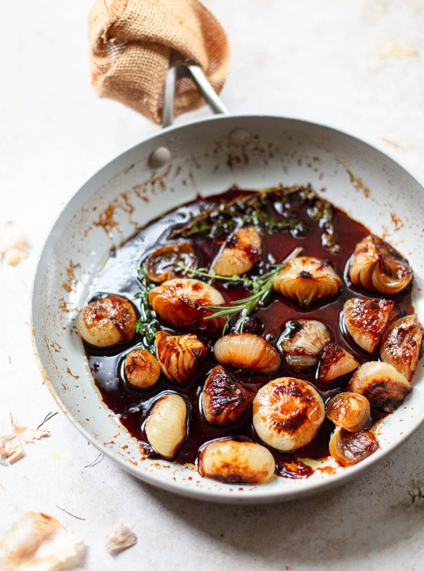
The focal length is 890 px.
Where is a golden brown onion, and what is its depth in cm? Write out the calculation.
Location: (236, 461)
Endpoints: (198, 458), (275, 467)
Span in the image = sqrt((275 - 198)**2 + (467 - 458)**2) = 78 px
Actual span ~ 4.5 cm
Distance = focal length * actual span / span in the image = 890 * 4.5 / 78 = 51.3 cm
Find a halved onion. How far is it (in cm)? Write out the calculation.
Location: (187, 304)
Endpoints: (148, 292), (225, 318)
Span in the image = sqrt((225 - 148)**2 + (318 - 292)**2) = 81 px
Actual span ~ 5.2 cm
Distance = focal length * actual span / span in the image = 890 * 5.2 / 81 = 57.1 cm
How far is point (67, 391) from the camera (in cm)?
56.8
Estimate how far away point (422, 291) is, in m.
0.597
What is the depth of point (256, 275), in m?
0.607
